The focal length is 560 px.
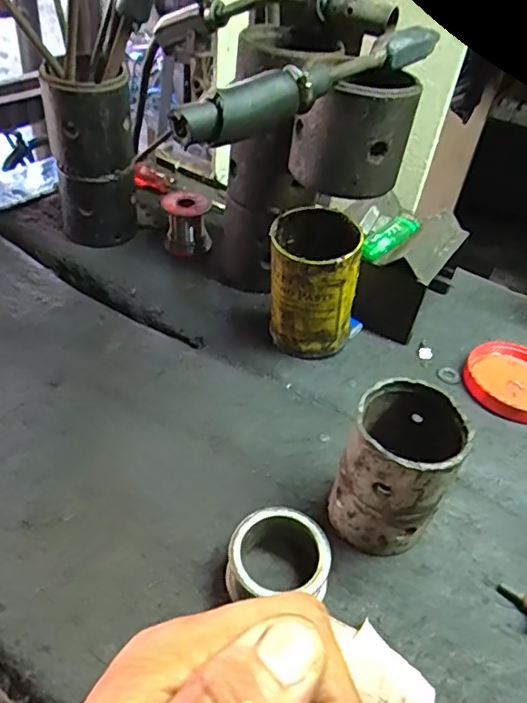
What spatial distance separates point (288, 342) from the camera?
509mm

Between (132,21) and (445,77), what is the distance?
38.6 cm

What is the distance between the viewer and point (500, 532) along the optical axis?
402 millimetres

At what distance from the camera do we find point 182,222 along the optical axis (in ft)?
2.035

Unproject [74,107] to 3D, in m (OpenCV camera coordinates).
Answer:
(-0.175, -0.227, 0.517)

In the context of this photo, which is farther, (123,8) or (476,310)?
(476,310)

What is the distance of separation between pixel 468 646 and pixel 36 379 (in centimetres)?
38.3

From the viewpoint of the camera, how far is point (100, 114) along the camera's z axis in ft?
1.704

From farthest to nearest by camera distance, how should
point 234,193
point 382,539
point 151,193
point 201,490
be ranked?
point 151,193
point 234,193
point 201,490
point 382,539

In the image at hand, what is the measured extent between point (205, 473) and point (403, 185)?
1.736 ft

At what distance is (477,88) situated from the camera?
2.974 ft

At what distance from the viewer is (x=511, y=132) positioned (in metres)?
2.569

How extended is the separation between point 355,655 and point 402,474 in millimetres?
112

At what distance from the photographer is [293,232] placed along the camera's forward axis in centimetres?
49.5

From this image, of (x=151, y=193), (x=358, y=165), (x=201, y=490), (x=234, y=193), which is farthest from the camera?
(x=151, y=193)

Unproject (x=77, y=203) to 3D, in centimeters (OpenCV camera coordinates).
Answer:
(-19.5, -15.5, 58.4)

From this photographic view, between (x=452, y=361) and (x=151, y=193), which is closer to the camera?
(x=452, y=361)

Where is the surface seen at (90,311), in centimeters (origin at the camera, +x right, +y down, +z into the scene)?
(-17.1, -3.9, 55.1)

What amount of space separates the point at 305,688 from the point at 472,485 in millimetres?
328

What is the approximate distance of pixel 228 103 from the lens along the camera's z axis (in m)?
0.304

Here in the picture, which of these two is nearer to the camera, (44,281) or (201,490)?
(201,490)

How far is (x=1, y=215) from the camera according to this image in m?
0.645

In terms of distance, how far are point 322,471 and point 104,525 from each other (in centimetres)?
16.2
